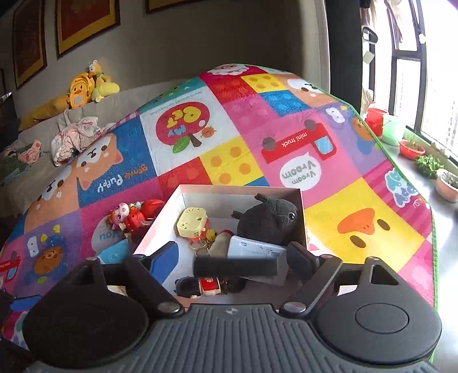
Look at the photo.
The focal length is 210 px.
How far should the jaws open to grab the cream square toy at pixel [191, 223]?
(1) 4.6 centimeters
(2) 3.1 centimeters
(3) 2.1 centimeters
(1)
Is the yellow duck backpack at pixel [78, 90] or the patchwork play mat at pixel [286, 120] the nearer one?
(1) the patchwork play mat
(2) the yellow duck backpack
(1)
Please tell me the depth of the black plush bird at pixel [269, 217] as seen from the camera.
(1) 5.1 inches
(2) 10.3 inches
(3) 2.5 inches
(2)
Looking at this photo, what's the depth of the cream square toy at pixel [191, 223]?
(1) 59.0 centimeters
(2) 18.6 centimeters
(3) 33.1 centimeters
(3)
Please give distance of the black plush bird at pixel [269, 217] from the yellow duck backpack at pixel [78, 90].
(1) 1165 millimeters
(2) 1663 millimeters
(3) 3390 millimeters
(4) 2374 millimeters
(2)
